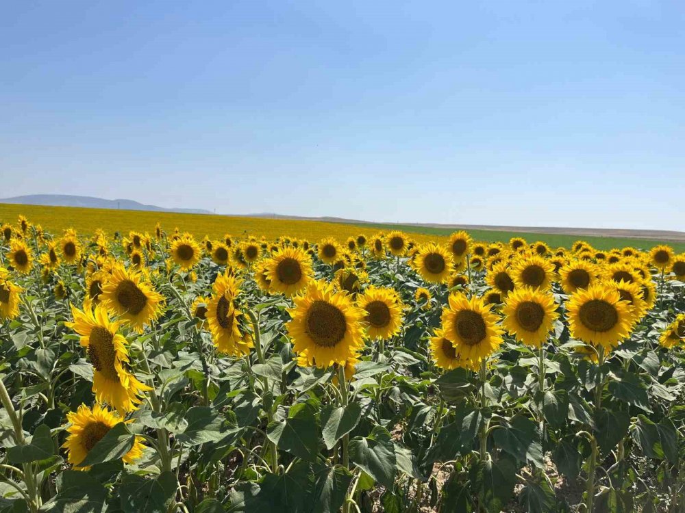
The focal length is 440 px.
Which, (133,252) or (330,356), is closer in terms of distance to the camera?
(330,356)

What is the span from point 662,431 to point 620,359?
45.8 inches

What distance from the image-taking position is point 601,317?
3504mm

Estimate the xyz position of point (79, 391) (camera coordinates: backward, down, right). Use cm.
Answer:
(-421, 129, -250)

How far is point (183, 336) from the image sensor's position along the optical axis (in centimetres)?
430

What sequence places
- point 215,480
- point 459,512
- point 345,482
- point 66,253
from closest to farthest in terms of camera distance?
point 345,482 < point 459,512 < point 215,480 < point 66,253

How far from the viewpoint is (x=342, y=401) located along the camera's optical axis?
8.68 ft

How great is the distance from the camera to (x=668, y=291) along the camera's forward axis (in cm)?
812

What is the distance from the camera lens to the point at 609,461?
190 inches

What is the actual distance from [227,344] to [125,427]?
79 cm

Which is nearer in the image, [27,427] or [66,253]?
[27,427]

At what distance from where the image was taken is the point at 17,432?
2428mm

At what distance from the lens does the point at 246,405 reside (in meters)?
2.60

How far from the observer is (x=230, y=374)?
284cm

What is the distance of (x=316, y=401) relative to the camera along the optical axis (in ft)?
9.11

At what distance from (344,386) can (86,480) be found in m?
1.44

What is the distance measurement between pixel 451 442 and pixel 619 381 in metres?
1.41

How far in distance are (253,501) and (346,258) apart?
6.52m

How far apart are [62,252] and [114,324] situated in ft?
22.0

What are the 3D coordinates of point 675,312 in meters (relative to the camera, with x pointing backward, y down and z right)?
(-6.82, 0.87, 5.12)

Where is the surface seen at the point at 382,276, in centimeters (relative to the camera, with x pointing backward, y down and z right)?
(-784, 36, 71)

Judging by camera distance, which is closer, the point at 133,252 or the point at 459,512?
the point at 459,512

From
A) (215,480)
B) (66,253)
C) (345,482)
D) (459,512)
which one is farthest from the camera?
(66,253)
